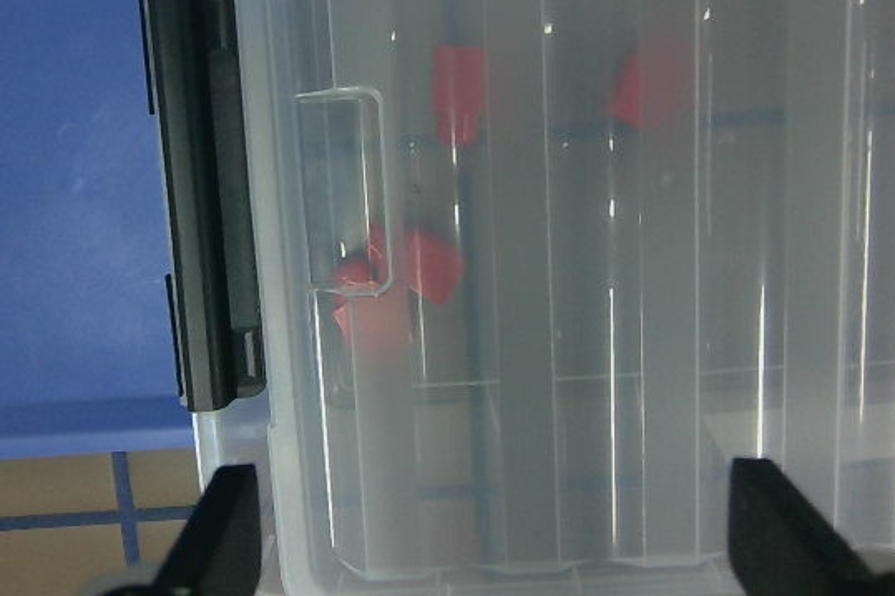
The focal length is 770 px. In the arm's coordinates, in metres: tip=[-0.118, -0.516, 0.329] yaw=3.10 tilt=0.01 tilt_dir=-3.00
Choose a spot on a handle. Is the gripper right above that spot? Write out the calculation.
Handle: at (186, 10)
Where the gripper would land: (450, 234)
Error right in the picture: about -0.104 m
Error up in the picture: about 0.116 m
Picture right, in the arm's axes = (cos(yaw), sin(yaw)) = (cos(3.10), sin(3.10)) = (-0.999, 0.042)
Picture up, in the arm's axes = (-sin(yaw), cos(yaw)) = (-0.042, -0.999)
Move = error right * picture right + error up * picture up = -0.104 * (-0.999, 0.042) + 0.116 * (-0.042, -0.999) = (0.099, -0.120) m
Target = tip + move = (-0.118, -0.516) + (0.099, -0.120) = (-0.019, -0.636) m
Length of the move = sqrt(0.099^2 + (-0.120)^2) = 0.156 m
Lined up (within 0.02 m)? 0.156 >= 0.02, so no
